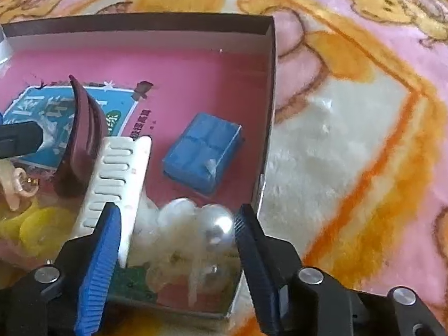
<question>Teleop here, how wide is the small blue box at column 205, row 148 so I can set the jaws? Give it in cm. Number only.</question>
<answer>3.0</answer>
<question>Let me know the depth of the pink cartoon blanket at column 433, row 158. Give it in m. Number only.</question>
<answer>0.173</answer>
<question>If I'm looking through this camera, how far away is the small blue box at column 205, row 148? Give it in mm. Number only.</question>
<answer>176</answer>
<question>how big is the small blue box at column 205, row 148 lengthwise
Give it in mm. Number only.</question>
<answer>43</answer>
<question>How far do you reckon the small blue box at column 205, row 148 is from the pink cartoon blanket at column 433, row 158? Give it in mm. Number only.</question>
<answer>160</answer>
